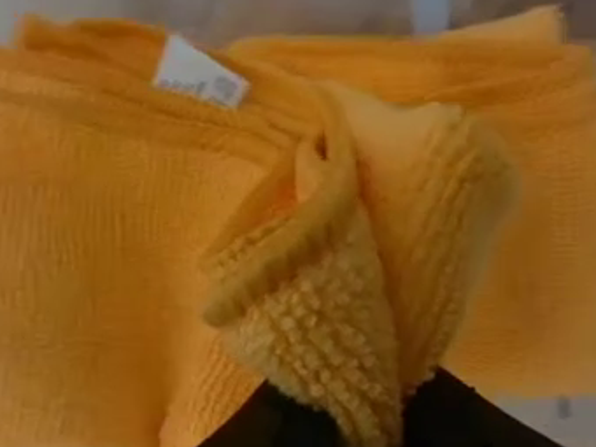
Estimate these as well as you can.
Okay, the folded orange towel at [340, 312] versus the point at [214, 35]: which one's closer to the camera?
The folded orange towel at [340, 312] is closest.
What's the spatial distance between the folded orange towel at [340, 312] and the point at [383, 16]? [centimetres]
Roughly 10.2 cm in a straight line.
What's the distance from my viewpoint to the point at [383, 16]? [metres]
Roughly 0.152 m.
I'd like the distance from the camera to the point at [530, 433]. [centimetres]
Somewhere near 6.3 cm.
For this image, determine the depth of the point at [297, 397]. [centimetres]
I'd say 7.1 cm.
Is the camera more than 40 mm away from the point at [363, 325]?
Yes
